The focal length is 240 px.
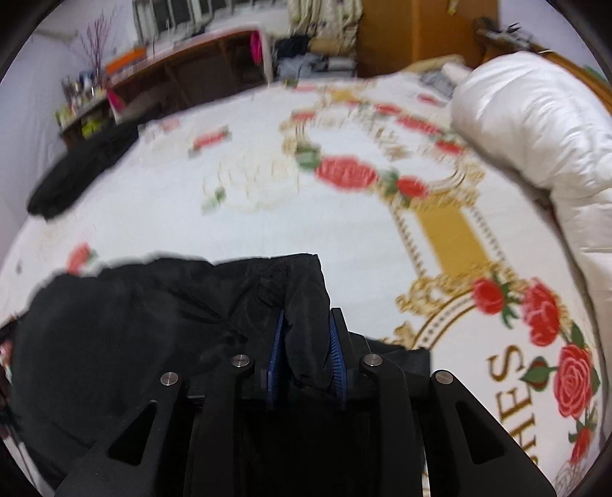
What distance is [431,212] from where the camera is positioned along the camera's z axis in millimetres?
277

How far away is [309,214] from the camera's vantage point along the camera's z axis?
28.7 cm

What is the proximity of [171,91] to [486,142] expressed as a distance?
1.590 metres

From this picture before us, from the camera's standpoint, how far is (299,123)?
474 millimetres

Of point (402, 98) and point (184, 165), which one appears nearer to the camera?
point (184, 165)

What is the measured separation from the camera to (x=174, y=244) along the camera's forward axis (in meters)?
0.278

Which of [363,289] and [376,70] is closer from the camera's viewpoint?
[363,289]

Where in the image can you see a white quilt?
(536,145)

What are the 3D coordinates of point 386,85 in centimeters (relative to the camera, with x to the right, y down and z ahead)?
(30.1, -63.2, 66.5)

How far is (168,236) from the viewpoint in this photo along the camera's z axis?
289 mm

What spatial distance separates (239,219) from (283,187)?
0.261 ft

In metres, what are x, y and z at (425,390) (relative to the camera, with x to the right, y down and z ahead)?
(0.042, 0.046, 0.064)

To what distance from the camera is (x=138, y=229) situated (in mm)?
308

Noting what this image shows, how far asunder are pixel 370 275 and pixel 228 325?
5.66 inches

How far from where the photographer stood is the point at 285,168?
0.354 metres

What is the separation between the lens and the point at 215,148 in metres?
0.436

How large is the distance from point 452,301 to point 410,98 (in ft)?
2.306

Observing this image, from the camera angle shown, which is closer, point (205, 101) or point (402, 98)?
point (402, 98)
